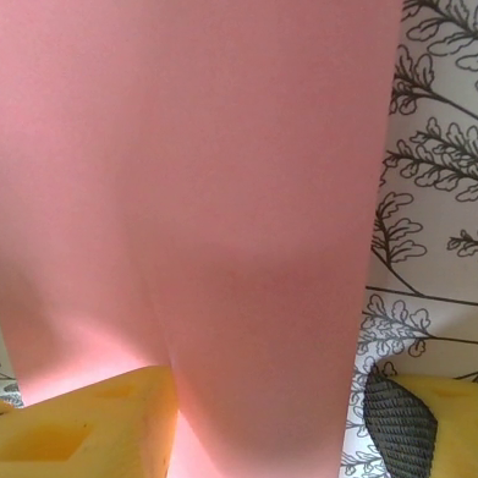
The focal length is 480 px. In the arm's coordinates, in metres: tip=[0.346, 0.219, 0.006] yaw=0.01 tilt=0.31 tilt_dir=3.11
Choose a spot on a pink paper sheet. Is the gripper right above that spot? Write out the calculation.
Pink paper sheet: at (159, 83)
Spot straight below the gripper: (287, 384)
Gap right in the picture ≈ -0.019 m
Gap up in the picture ≈ 0.057 m
Picture right, in the arm's axes = (cos(yaw), sin(yaw)) = (cos(0.01), sin(0.01)) = (1.000, 0.010)
Picture up, in the arm's axes = (-sin(yaw), cos(yaw)) = (-0.010, 1.000)
Move = gap right × picture right + gap up × picture up = -0.019 × (1.000, 0.010) + 0.057 × (-0.010, 1.000) = (-0.020, 0.057) m
New position = tip + move = (0.346, 0.219) + (-0.020, 0.057) = (0.326, 0.276) m
Distance to move = √((-0.020)² + 0.057²) = 0.060 m
Lined up (within 0.02 m)? 0.060 ≥ 0.02, so no
